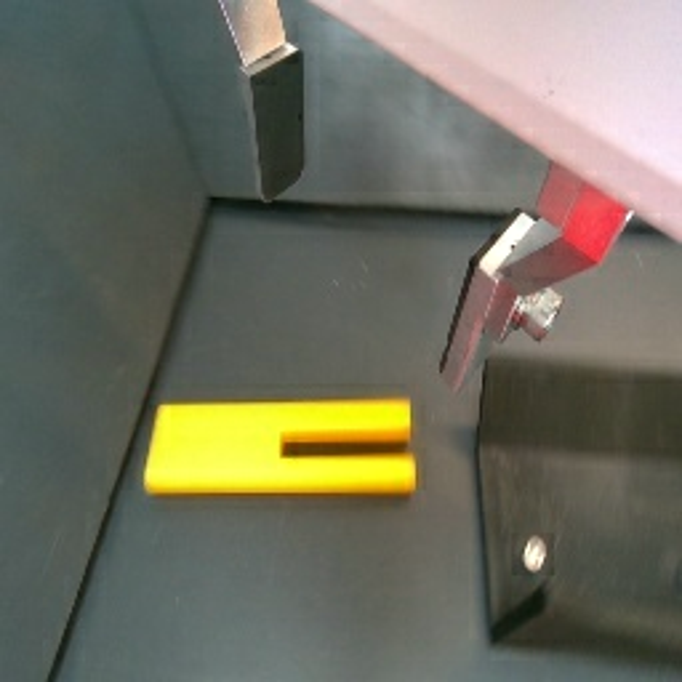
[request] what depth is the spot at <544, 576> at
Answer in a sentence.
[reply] The estimated depth of the spot at <544, 576> from the camera is 0.208 metres.
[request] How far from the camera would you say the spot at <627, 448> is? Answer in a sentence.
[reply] From the viewpoint of this photo, the spot at <627, 448> is 0.231 metres away.
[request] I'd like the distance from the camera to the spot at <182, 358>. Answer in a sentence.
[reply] The distance between the camera and the spot at <182, 358> comes out to 0.284 metres.
